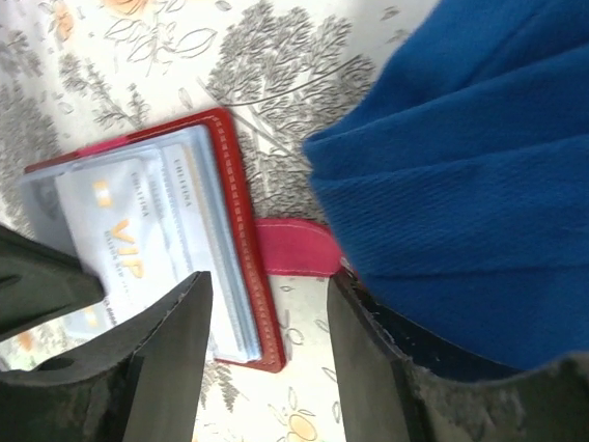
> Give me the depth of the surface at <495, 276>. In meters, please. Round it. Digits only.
0.09
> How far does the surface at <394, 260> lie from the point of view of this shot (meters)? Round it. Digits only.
0.10
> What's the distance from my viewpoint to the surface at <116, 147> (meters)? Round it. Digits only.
0.19
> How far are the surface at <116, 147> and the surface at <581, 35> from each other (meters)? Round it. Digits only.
0.17
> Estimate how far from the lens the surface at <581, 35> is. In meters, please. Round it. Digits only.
0.09
